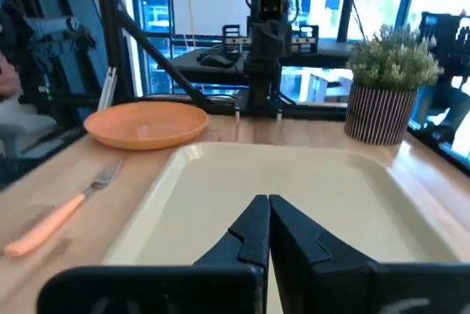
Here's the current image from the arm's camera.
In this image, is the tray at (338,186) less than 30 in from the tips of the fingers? yep
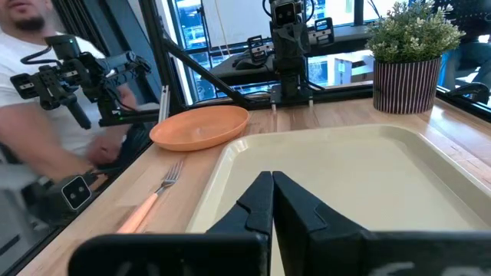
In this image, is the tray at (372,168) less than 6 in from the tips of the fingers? nope
